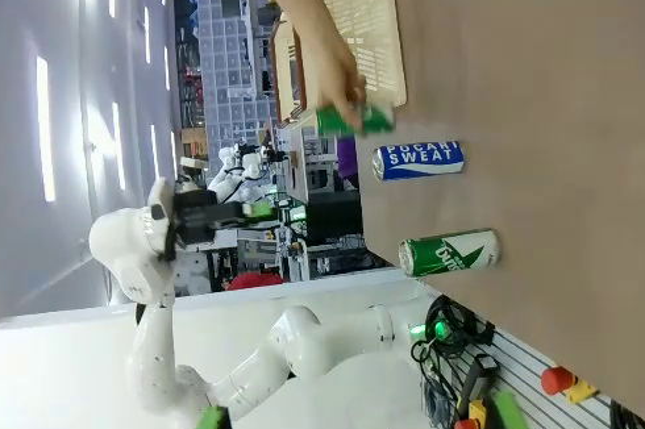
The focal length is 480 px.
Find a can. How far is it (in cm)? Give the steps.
Location: (473, 249)
Opposite edges: (446, 234), (451, 271)
Span in the image = sqrt((451 - 446)**2 + (271 - 234)**2) = 37 px
True span ~ 4.9 cm
Depth = focal length * true span / span in the image = 480 * 4.9 / 37 = 63.6 cm
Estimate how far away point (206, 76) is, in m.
6.567
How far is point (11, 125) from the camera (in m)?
2.465
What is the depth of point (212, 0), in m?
6.553
